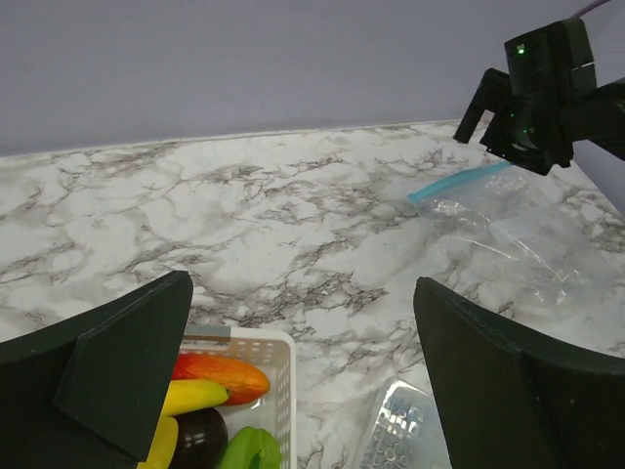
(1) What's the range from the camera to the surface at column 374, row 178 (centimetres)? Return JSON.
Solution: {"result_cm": 65.7}
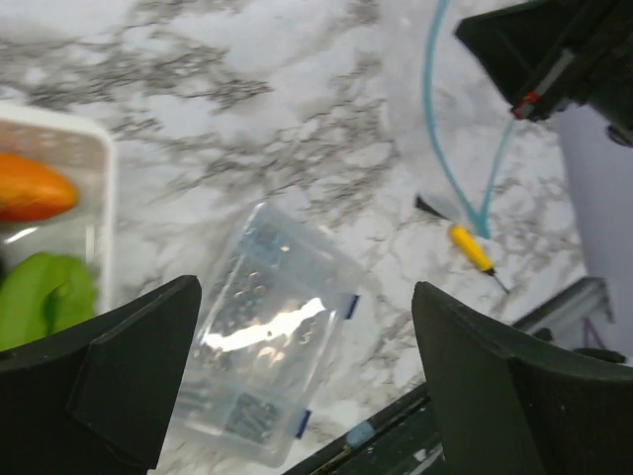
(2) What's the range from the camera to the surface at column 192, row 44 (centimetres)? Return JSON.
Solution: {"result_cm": 35.9}
